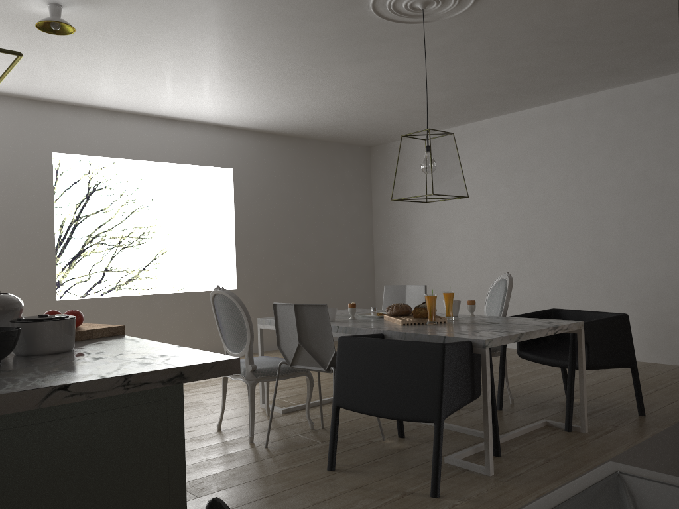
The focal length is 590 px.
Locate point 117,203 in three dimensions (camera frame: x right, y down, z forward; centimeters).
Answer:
(-218, -50, 575)

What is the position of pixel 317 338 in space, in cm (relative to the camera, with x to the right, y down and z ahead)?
(-11, 41, 285)

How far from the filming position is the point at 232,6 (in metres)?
3.26

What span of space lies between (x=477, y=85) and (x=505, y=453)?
319 centimetres

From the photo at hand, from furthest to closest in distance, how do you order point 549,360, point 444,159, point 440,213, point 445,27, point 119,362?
point 440,213 → point 445,27 → point 549,360 → point 444,159 → point 119,362

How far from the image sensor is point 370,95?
202 inches

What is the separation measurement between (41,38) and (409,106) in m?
3.13

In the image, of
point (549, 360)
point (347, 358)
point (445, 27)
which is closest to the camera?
point (347, 358)

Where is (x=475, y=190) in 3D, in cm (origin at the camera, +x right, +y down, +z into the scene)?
(145, -68, 627)

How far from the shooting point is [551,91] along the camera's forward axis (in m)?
5.17

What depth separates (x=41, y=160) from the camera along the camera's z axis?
194 inches

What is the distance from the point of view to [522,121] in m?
5.82

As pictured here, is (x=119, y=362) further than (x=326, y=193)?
No

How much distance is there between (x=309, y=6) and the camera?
3.30 m

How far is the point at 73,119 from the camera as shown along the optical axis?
201 inches

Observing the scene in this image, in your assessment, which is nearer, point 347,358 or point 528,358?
point 347,358

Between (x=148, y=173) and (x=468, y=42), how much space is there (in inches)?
138

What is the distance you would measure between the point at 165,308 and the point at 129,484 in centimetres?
449

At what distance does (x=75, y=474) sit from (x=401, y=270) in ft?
19.8

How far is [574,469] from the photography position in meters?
2.55

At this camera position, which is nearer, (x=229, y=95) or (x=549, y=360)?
(x=549, y=360)

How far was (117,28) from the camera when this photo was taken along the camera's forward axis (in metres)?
3.52

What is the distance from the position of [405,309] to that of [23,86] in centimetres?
346
